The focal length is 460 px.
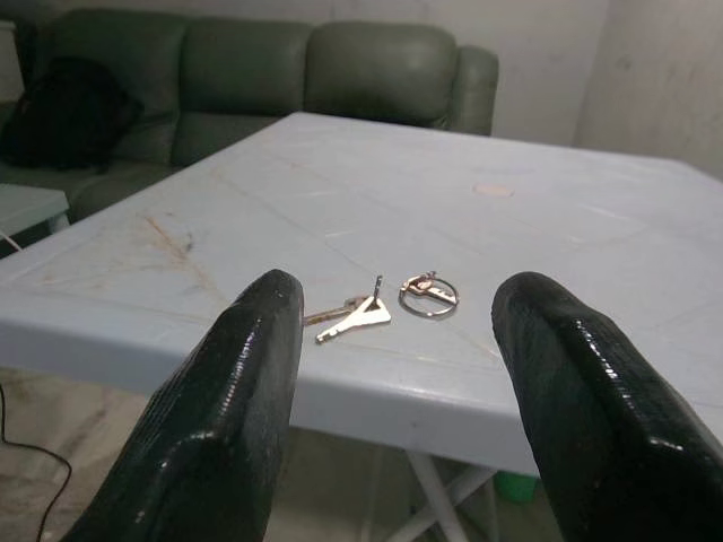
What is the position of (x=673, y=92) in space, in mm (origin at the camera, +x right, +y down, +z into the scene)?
(716, -394, 1045)

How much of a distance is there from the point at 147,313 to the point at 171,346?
39 millimetres

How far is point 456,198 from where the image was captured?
1.776 ft

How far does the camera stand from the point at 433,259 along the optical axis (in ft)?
1.26

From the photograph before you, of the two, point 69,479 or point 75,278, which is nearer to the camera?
point 75,278

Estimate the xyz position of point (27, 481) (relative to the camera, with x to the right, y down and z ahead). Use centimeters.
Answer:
(-65.4, 42.7, 91.0)

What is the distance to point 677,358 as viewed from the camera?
284 millimetres

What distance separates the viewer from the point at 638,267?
0.41 metres

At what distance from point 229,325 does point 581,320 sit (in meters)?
0.06

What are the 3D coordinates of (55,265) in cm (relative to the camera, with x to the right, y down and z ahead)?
(-22.0, 0.1, 33.3)

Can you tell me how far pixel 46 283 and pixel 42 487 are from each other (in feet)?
2.74

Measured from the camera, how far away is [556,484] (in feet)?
0.24

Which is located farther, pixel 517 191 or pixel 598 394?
pixel 517 191

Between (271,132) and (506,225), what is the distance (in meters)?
0.49

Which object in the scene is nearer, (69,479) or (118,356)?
(118,356)

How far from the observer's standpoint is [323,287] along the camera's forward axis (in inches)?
12.93

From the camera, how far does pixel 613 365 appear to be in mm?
65

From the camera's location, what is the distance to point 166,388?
0.06m

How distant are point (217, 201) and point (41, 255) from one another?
0.550 feet

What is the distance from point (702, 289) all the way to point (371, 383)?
0.995 feet

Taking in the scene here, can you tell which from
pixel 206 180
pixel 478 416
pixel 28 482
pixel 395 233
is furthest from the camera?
pixel 28 482

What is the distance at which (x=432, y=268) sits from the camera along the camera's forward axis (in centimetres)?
36.8

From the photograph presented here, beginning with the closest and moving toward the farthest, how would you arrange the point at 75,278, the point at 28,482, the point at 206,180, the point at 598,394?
the point at 598,394, the point at 75,278, the point at 206,180, the point at 28,482
